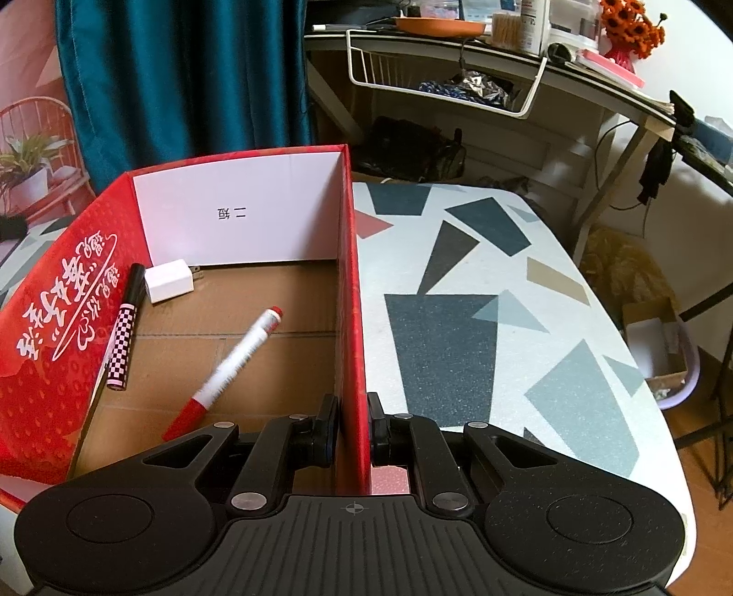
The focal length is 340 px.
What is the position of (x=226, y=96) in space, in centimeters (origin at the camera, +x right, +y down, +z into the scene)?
(-20.1, -36.5, 44.3)

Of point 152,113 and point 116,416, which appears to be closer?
point 116,416

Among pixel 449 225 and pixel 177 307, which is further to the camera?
pixel 449 225

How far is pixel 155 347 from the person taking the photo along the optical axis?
27.2 cm

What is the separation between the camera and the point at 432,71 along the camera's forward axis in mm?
530

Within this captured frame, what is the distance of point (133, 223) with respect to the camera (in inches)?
11.41

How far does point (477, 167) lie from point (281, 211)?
938 mm

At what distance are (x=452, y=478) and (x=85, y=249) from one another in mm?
302

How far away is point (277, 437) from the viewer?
0.082 meters

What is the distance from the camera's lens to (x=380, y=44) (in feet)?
1.541

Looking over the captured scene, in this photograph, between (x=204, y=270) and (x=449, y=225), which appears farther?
(x=449, y=225)

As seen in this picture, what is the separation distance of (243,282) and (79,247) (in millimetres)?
167

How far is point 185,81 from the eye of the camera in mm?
411

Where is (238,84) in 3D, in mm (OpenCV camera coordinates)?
(-181, -385, 439)

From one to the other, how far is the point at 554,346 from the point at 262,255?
12.01 inches

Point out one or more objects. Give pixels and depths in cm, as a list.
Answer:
- red-and-white marker [228, 362]: 25.8 cm
- open red box [55, 321]: 16.5 cm
- checkered black pen [122, 328]: 26.3 cm
- white charger [168, 280]: 29.9 cm

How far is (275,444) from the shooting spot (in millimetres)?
79

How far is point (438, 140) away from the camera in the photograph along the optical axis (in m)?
0.882
